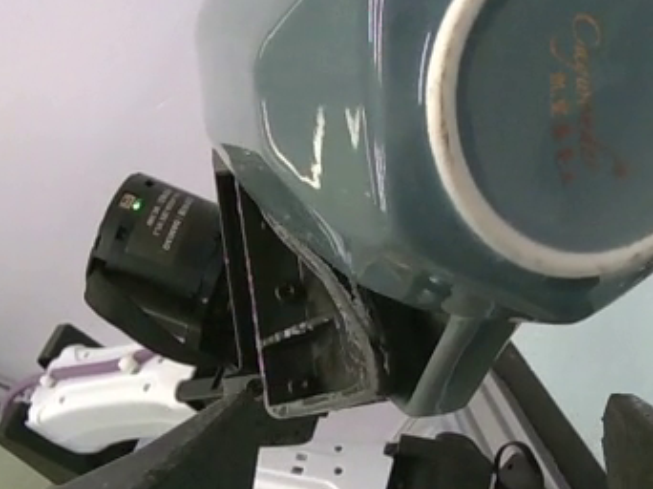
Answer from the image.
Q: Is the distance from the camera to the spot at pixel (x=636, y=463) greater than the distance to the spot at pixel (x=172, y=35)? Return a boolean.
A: false
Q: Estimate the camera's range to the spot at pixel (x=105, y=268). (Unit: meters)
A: 0.327 m
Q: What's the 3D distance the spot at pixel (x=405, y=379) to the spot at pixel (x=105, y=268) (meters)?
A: 0.185 m
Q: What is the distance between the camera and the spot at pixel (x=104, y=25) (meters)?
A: 0.690 m
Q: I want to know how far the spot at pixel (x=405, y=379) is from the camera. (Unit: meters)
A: 0.179 m
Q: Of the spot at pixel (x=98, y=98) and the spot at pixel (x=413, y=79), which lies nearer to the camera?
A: the spot at pixel (x=413, y=79)
